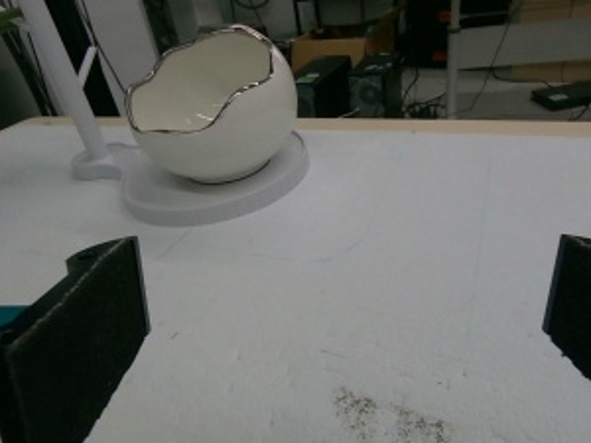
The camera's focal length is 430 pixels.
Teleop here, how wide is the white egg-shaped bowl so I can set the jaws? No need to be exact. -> Roughly 12cm.
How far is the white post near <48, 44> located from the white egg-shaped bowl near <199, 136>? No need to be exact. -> Roughly 20cm.
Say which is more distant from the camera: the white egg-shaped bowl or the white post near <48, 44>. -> The white post.
